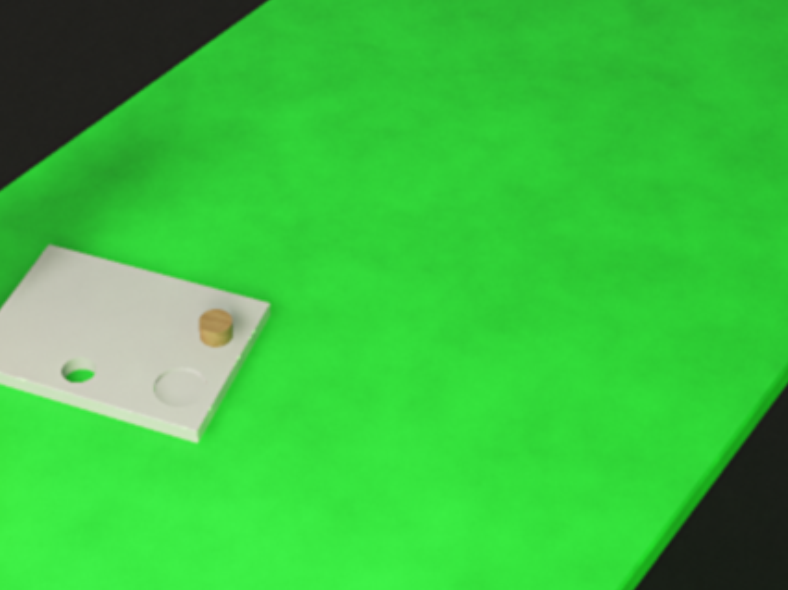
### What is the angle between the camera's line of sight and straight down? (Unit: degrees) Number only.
46

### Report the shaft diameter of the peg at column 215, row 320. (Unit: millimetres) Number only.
21

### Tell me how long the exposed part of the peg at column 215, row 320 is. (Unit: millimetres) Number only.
13

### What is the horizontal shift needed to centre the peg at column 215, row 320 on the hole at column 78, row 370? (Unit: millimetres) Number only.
87

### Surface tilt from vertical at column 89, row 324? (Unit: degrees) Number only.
90

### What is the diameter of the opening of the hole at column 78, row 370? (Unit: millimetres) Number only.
21

